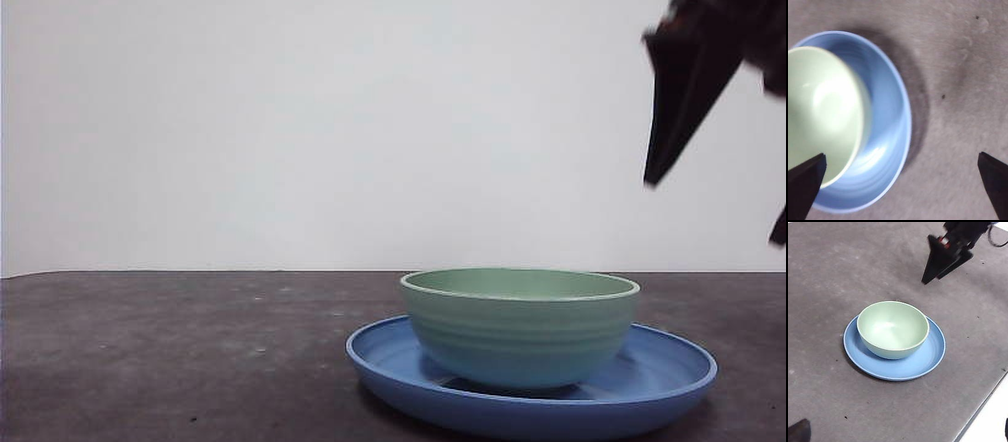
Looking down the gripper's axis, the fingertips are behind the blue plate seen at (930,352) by 39.8cm.
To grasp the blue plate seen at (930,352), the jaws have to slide right.
